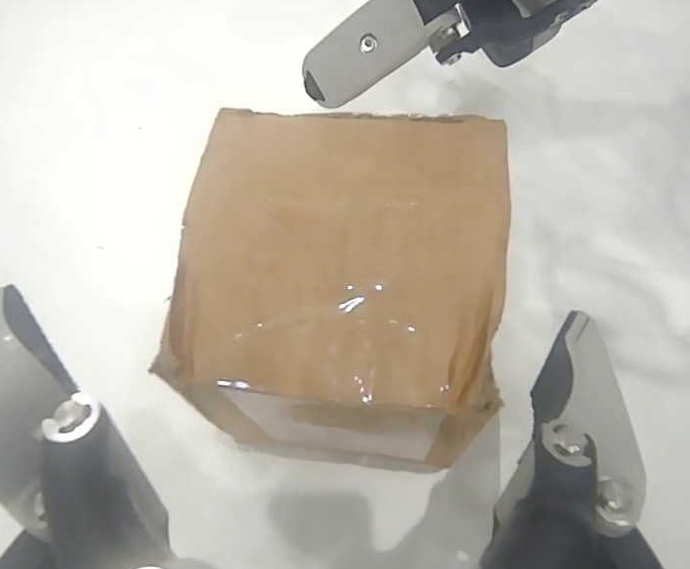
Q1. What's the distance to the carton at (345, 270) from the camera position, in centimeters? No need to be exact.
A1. around 11 cm

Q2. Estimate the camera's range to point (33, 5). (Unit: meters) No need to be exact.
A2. around 0.33 m

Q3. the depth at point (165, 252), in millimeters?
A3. around 215 mm

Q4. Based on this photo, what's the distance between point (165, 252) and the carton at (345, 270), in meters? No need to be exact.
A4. around 0.14 m

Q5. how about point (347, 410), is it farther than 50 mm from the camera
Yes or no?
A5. yes

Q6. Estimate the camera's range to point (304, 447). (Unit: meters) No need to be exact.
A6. around 0.16 m

